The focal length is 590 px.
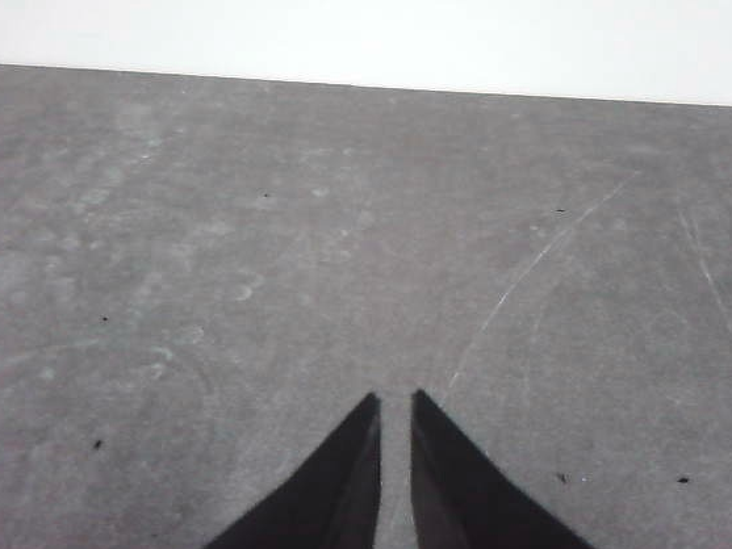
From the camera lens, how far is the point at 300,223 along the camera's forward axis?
0.418 metres

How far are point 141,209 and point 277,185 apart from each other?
0.101m

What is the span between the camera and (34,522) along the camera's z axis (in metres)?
0.225

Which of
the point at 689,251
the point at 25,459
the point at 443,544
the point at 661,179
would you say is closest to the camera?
the point at 443,544

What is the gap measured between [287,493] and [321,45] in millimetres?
647

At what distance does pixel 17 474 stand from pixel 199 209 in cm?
22.5

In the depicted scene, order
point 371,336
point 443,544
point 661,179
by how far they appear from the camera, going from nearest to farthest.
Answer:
point 443,544 → point 371,336 → point 661,179

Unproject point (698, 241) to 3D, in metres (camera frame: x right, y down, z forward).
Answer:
(0.242, -0.024, 0.423)

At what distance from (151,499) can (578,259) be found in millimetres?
294

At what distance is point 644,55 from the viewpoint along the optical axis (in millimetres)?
651

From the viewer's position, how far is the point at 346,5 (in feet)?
2.090

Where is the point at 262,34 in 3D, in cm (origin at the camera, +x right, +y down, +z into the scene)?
(-11.4, -26.4, 65.9)

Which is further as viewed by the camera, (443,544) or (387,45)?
(387,45)

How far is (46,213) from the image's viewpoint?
41.3cm

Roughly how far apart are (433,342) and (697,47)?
0.547 meters

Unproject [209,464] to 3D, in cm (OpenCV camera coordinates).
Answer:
(-6.4, 7.8, 24.9)

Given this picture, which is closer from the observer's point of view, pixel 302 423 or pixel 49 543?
pixel 49 543

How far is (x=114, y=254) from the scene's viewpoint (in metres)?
0.376

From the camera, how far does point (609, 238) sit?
0.419 metres

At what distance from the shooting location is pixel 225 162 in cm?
49.6

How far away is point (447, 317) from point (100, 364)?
181 millimetres

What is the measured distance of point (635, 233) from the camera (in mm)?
428

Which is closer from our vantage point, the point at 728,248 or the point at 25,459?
the point at 25,459
